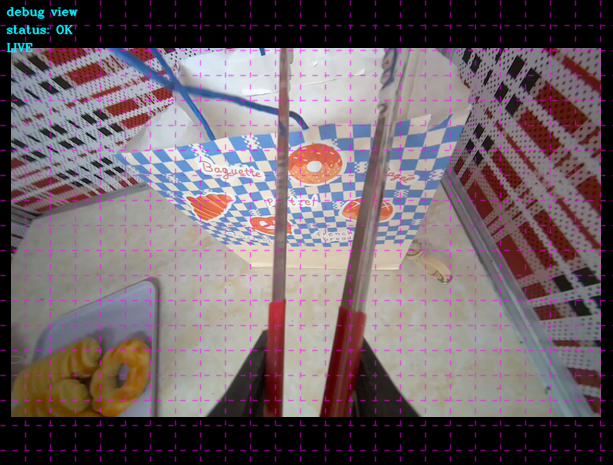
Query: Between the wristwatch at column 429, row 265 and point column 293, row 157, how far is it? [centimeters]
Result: Approx. 30.0 centimetres
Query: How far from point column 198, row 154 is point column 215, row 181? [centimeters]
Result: Approx. 3.2 centimetres
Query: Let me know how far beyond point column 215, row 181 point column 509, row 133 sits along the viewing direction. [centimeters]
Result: Approx. 12.1 centimetres
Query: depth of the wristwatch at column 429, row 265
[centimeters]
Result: Approx. 34.2 centimetres
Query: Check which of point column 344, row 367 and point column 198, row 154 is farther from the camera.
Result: Point column 198, row 154
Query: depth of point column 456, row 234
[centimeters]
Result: Approx. 36.1 centimetres
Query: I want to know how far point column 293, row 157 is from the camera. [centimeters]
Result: Approx. 15.5 centimetres
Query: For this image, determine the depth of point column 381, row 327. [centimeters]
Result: Approx. 32.6 centimetres
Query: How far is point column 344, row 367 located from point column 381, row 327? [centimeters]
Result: Approx. 30.3 centimetres
